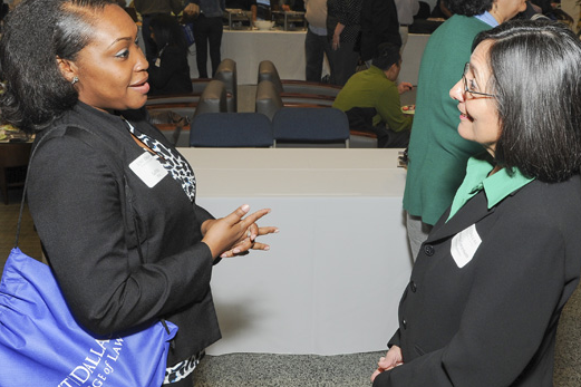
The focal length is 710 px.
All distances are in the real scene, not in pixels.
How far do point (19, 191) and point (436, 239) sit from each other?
4.91 metres

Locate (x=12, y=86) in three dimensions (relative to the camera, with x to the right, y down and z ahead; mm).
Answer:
(-510, -198, 1354)

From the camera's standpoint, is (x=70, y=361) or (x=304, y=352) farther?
(x=304, y=352)

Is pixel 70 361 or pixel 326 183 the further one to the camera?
pixel 326 183

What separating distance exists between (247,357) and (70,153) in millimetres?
2055

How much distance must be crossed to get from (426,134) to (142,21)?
22.5 feet

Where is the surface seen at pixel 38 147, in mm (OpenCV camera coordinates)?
(-447, -82, 1306)

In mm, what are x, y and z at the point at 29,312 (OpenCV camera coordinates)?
(-472, 217, 1334)

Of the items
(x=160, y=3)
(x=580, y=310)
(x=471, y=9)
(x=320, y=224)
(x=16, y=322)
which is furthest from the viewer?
(x=160, y=3)

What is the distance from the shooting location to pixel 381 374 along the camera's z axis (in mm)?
1369

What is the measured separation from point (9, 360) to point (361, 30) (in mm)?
6545

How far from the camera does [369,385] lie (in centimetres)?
295

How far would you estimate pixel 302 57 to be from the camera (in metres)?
10.3

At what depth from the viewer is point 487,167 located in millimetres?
1349

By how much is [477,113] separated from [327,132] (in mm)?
3259

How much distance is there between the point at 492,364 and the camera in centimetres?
114

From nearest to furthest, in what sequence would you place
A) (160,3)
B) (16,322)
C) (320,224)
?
1. (16,322)
2. (320,224)
3. (160,3)

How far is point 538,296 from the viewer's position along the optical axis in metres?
1.10

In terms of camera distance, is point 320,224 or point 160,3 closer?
point 320,224

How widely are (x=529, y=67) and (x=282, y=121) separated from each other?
3.34 metres

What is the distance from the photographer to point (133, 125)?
153 centimetres

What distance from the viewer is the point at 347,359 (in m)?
3.14

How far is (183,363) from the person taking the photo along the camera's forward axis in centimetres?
154
